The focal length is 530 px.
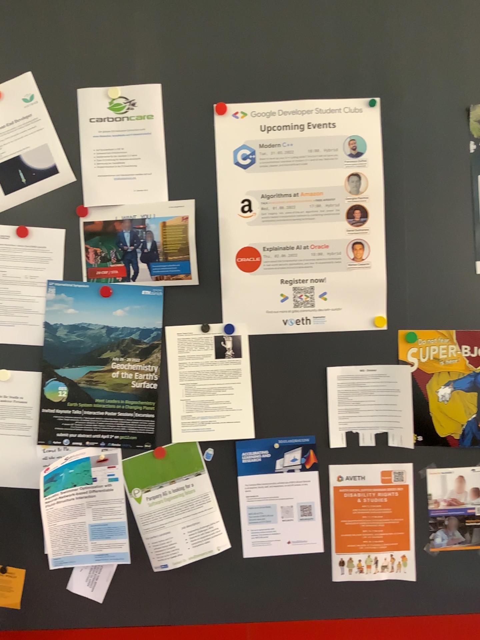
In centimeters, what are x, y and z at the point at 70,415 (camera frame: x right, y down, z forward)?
(-43, 26, 135)

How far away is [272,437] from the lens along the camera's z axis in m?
1.36

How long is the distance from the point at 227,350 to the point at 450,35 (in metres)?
0.97

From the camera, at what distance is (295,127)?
134 cm

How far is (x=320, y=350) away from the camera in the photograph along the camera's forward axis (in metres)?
1.35

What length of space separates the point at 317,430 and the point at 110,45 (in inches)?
43.5

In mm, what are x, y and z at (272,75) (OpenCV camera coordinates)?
(84, -599, 1341)

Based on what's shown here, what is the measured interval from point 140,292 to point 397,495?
83 cm

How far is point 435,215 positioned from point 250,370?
0.61 meters

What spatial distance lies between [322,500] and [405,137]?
3.09 feet

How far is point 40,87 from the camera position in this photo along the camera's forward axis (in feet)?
4.40

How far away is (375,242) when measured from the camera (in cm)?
134

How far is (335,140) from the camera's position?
134 cm

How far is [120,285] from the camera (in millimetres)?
1347

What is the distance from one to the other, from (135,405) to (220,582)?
1.65 feet

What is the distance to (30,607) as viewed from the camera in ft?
4.47

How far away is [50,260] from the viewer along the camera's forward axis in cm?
135

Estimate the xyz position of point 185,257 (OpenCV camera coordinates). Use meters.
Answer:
(-0.13, -0.14, 1.32)
